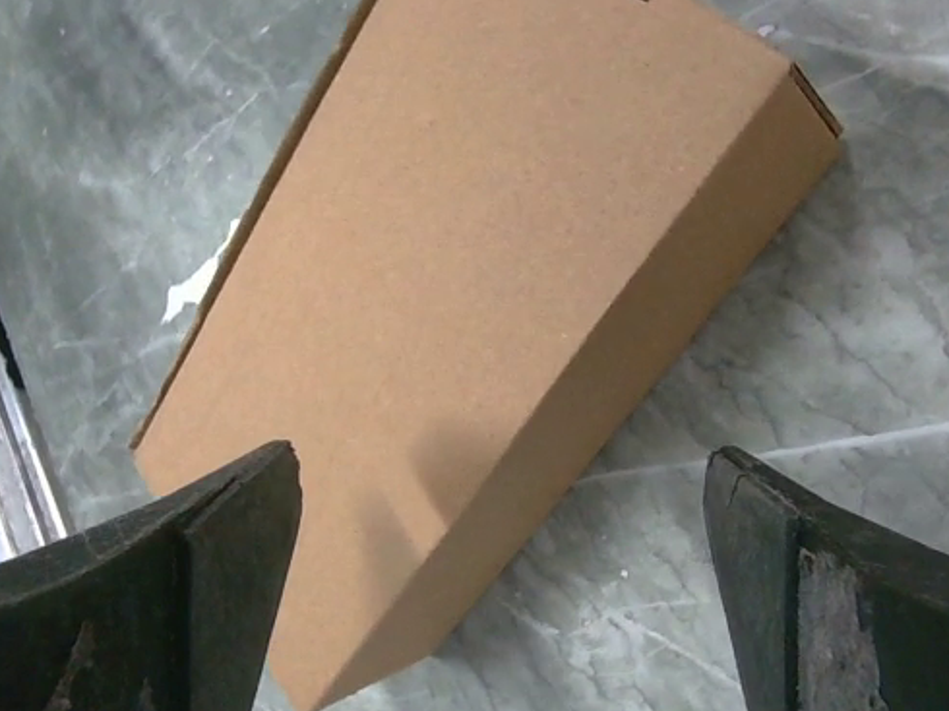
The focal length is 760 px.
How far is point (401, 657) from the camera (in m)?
0.207
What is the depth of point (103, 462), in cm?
31.8
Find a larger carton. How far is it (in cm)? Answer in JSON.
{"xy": [541, 157], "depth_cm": 14.9}
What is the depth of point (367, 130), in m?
0.172
